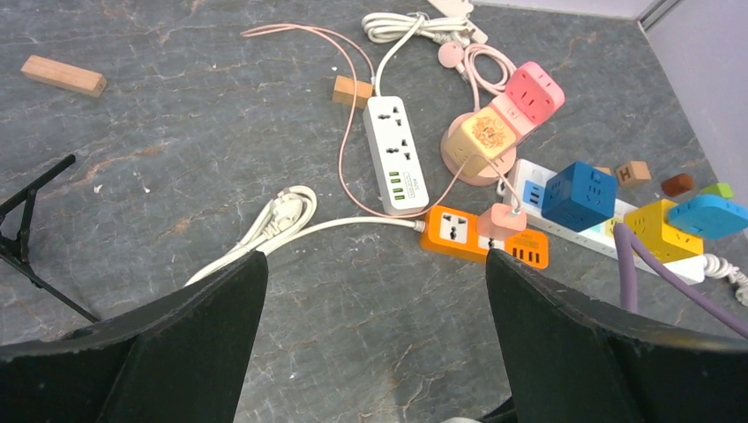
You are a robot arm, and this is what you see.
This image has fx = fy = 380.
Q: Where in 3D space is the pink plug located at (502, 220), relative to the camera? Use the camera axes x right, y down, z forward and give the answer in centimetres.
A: (13.6, 0.9, 42.6)
